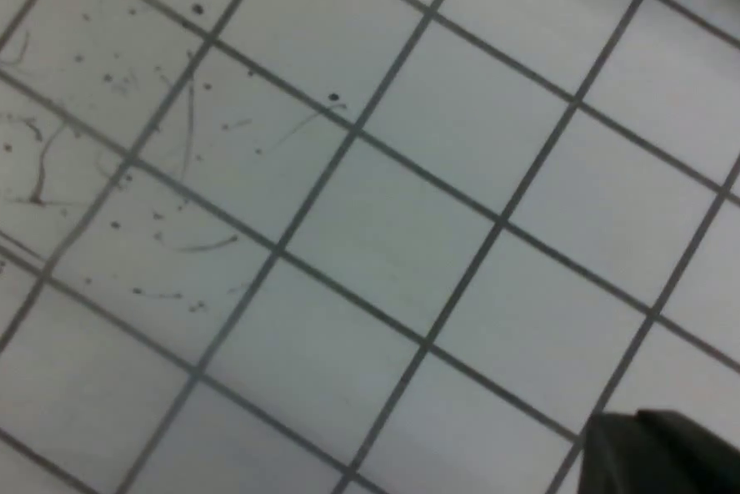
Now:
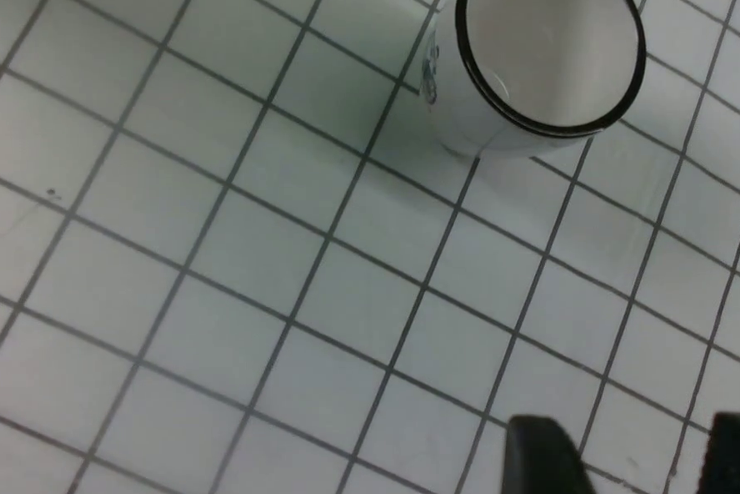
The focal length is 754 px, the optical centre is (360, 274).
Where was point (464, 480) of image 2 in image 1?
out of view
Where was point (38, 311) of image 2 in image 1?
[302, 259]
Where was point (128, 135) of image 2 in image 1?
[442, 25]
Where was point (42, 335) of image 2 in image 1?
[304, 293]
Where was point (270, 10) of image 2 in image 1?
out of view
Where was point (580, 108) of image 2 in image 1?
out of view
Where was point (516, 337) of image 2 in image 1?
out of view
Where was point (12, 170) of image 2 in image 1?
[287, 64]
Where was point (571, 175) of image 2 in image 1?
out of view
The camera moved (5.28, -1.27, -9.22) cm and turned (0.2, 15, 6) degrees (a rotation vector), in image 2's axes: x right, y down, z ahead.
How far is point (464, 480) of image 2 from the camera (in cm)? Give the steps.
In image 1: out of view, so can't triangulate
Depth by eye ≈ 32.2 cm
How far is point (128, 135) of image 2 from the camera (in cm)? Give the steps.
In image 1: (442, 25)
Lens distortion: small
Corrected for the turn = (442, 25) rotated by (-0.2, -15, -6) degrees = (217, 29)
Parallax in y = 29 − 135 = -106 px
Pixels from centre = 29 − 274 = -245 px
Depth = (focal length × move down − pixels from centre × move ahead) ÷ parallax = (754 × (-1.27) − (-245) × (-9.22)) ÷ (-106) = (-957.58 − 2258.9) ÷ (-106) = -3216.48 ÷ (-106) = 30.3 cm
